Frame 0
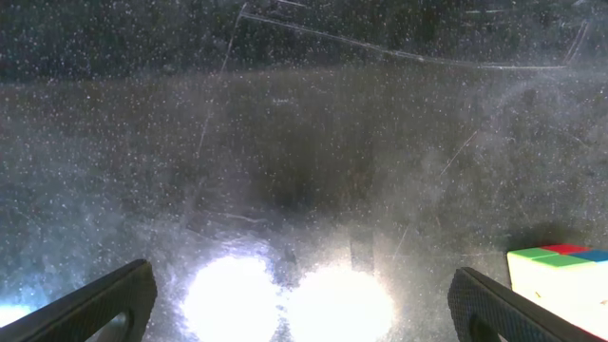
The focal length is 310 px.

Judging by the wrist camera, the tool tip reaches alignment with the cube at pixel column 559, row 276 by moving down.
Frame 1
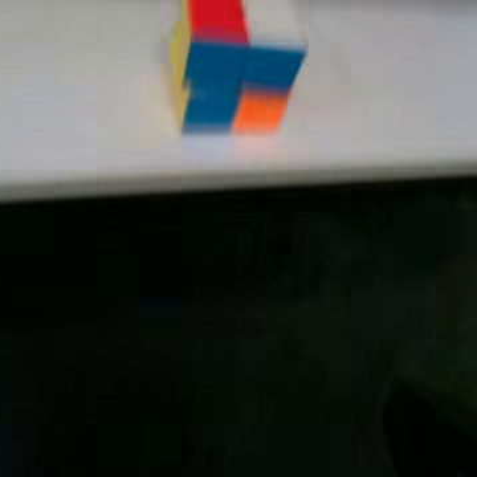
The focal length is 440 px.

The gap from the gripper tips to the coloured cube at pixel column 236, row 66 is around 6.0 in.
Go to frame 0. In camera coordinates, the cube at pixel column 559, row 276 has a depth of 8.1 in.
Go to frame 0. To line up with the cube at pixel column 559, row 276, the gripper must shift right.
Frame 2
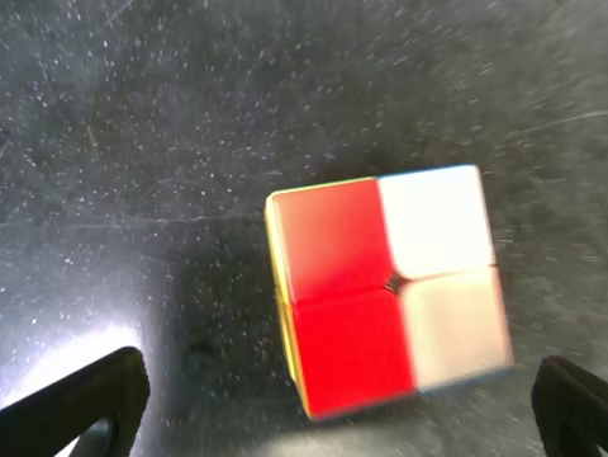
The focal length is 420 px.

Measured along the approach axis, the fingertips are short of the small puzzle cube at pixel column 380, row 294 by 0.7 in.
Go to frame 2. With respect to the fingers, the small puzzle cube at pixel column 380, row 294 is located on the right.
